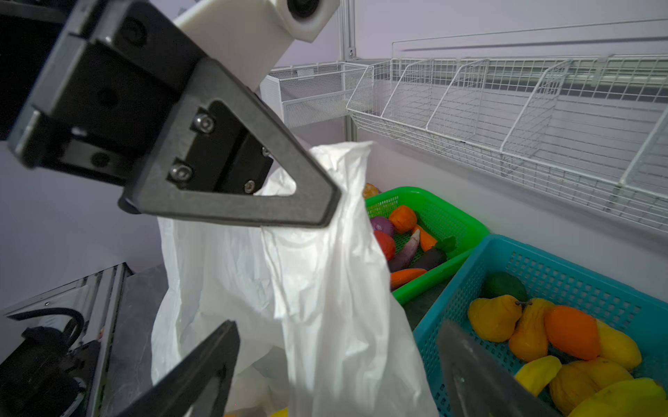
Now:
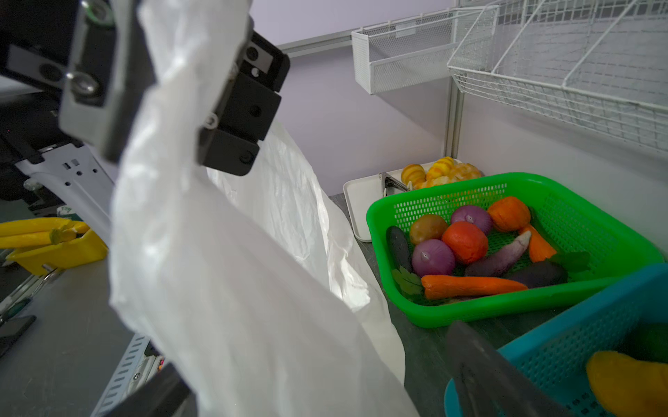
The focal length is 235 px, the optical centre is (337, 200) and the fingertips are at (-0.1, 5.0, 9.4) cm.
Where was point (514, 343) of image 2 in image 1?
[427, 315]
